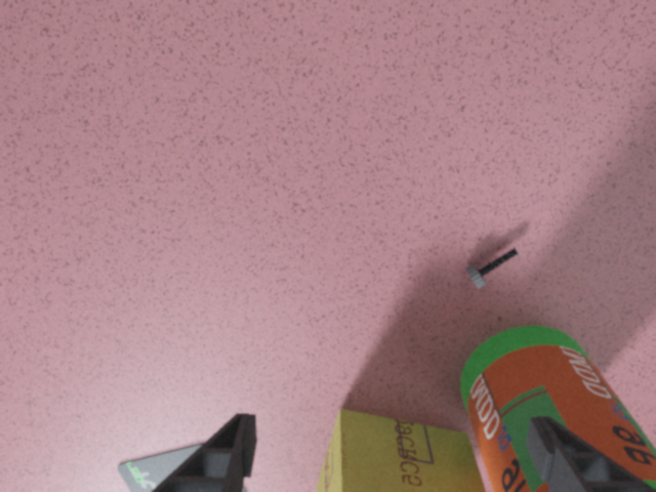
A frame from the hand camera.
Operator: Where along the depth axis is the spot at (x=474, y=164), counting from the camera? No need to be exact. Tell me briefly.
Robot: Maybe 8 inches.
Operator: is the bolt at pixel (x=489, y=268) closer than 20 inches to the camera
Robot: Yes.
Operator: Depth ordering question: the spot at (x=351, y=298) in front of the spot at (x=239, y=53) relative to the camera?
Robot: No.
